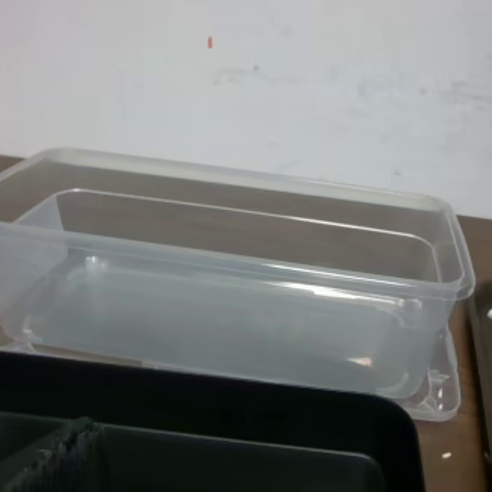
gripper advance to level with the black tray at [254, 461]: 13cm
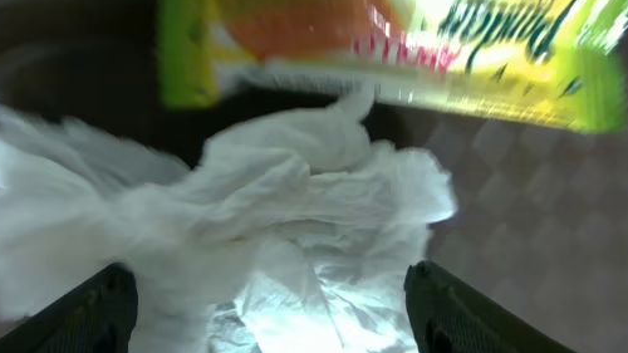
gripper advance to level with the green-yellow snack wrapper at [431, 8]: 4cm
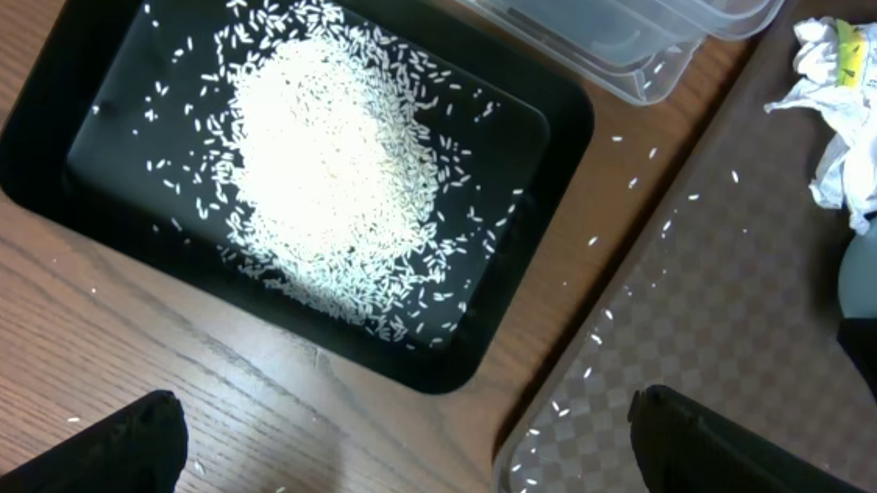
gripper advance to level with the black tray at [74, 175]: 20cm
